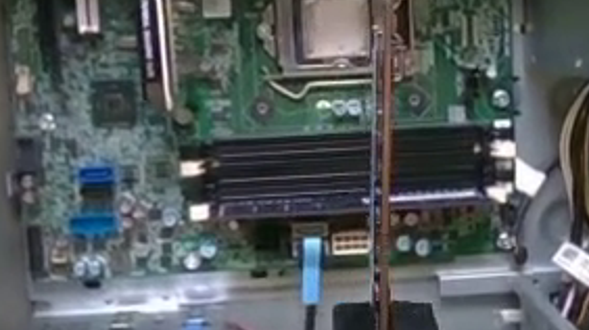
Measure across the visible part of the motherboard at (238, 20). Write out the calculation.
Physical size ≈ 24.3 cm
Edges: (11, 32), (510, 7)
Apparent size = √((510 - 11)² + (32 - 7)²) = 500 px
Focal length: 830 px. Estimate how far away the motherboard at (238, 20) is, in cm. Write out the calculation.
Depth = focal length × physical size / apparent size = 830 × 24.3 / 500 = 40.3 cm
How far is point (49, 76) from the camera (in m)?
0.399
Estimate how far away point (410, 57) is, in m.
0.403
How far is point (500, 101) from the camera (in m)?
0.410
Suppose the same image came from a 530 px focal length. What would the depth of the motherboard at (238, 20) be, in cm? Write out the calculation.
Depth = focal length × physical size / apparent size = 530 × 24.3 / 500 = 25.8 cm
